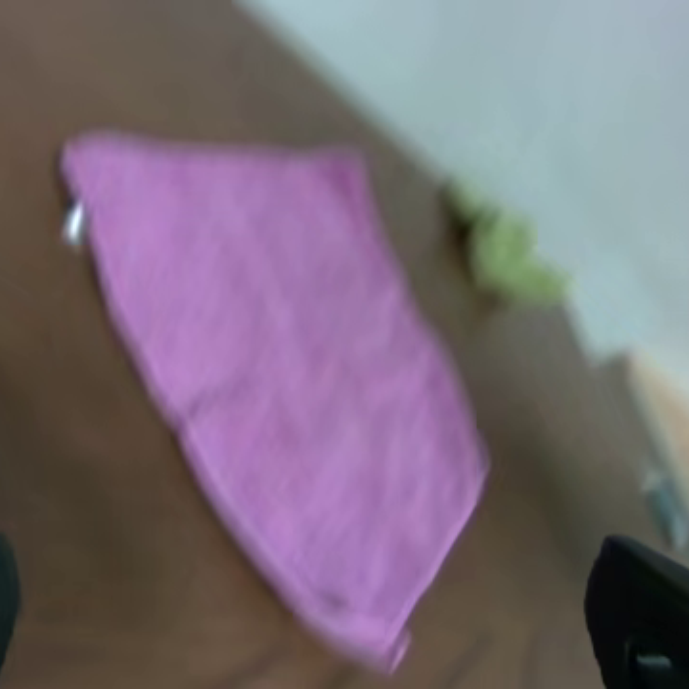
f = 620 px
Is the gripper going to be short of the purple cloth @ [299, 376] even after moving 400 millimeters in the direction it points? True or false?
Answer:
false
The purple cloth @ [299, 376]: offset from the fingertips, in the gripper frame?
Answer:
right by 2 millimeters, down by 105 millimeters, forward by 251 millimeters
